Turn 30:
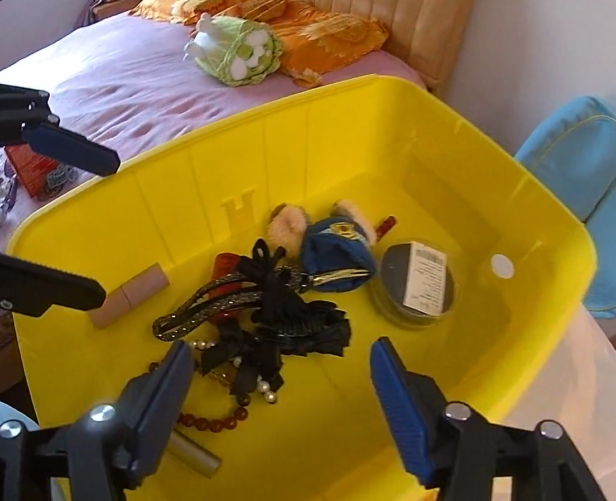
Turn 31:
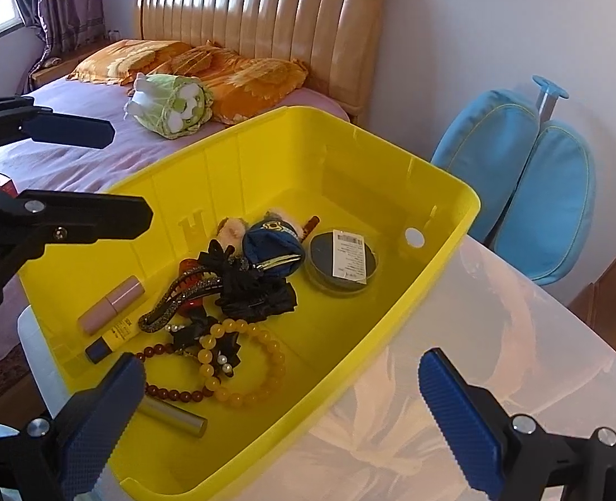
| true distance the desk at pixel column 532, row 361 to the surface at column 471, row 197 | 7.5 inches |
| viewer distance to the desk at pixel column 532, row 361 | 11.6 inches |
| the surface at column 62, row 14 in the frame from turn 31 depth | 67.6 inches |
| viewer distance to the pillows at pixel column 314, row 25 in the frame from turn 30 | 36.9 inches |
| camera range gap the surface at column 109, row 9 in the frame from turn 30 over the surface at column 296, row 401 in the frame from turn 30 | 60.1 inches |
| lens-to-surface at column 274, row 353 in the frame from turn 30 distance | 8.4 inches |
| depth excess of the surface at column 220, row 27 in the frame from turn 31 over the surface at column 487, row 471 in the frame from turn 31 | 48.6 inches |
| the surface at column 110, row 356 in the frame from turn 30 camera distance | 8.9 inches |
